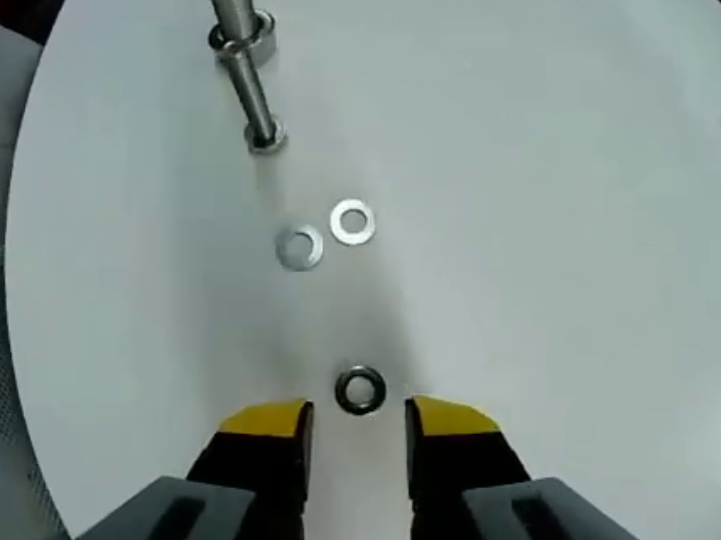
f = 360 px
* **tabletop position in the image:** (593, 176)
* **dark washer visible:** yes
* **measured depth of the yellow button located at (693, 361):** not in the image
